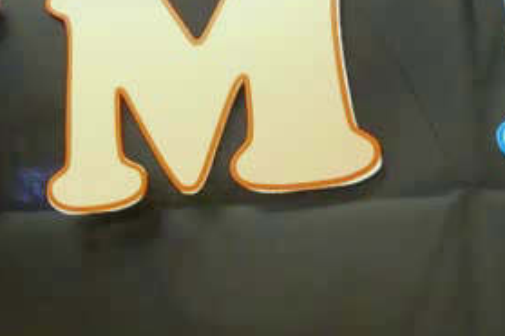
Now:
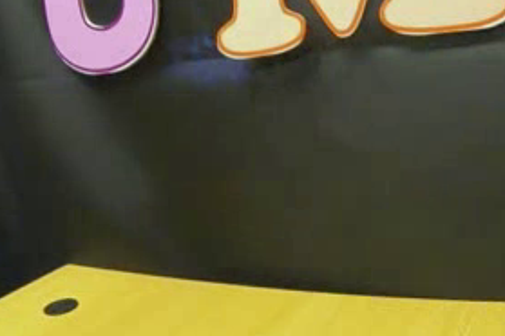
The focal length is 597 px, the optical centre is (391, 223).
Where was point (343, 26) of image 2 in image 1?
[188, 181]
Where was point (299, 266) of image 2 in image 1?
out of view
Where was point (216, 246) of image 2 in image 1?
out of view
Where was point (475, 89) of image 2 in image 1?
[338, 250]
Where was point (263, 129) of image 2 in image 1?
[100, 293]
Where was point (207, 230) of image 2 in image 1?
out of view
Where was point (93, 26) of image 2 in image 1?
out of view
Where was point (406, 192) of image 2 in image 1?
out of view
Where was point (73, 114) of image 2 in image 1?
out of view
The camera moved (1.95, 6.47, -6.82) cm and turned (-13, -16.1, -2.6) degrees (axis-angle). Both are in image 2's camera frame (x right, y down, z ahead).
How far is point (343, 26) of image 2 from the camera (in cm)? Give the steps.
In image 1: (188, 181)
Lens distortion: too large to triangulate
Depth by eye ≈ 61.8 cm
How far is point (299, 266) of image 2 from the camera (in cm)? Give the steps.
In image 1: out of view, so can't triangulate
Depth by eye ≈ 74.7 cm
